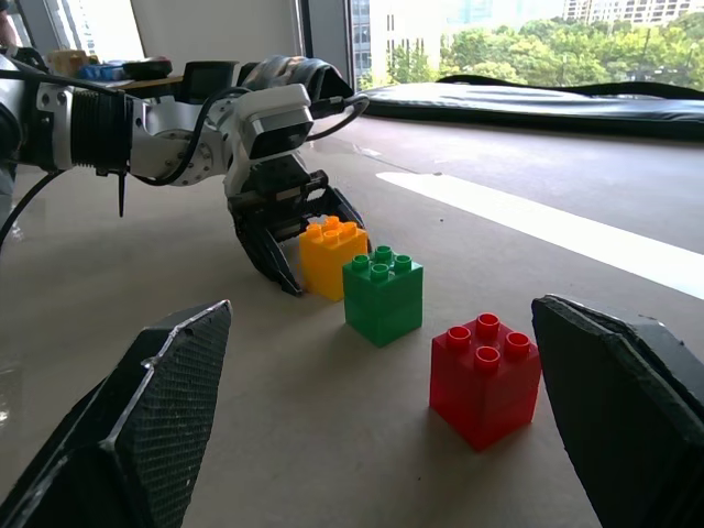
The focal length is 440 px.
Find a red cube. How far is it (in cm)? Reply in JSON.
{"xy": [485, 367], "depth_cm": 15.9}
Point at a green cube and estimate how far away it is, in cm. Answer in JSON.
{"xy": [382, 281], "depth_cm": 22.2}
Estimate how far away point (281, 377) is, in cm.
21.4
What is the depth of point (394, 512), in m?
0.15
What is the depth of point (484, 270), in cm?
28.8
